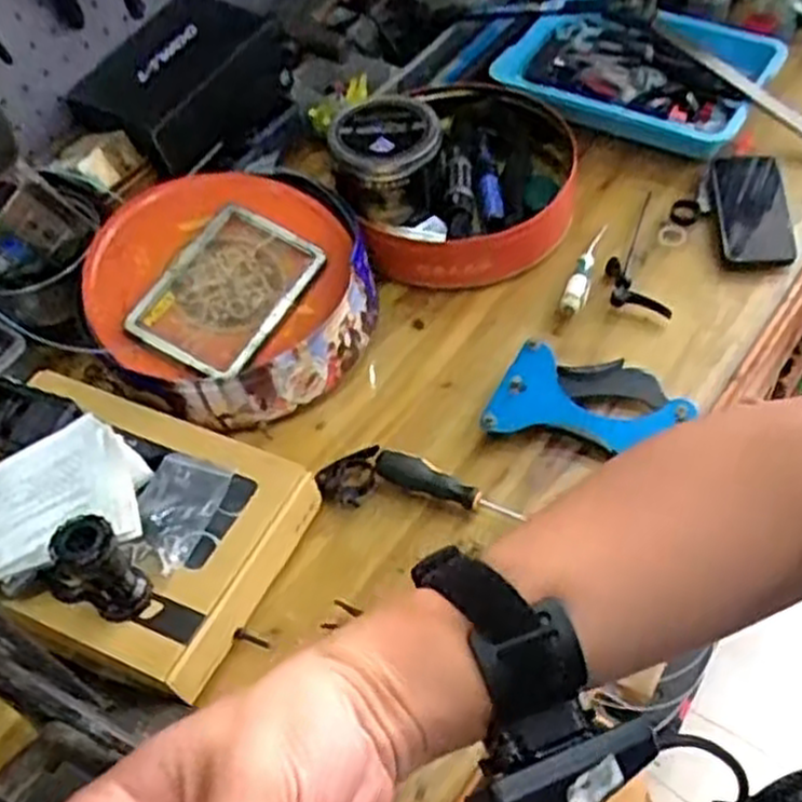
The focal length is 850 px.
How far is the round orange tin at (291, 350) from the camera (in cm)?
86.7
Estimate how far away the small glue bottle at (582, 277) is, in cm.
93.2
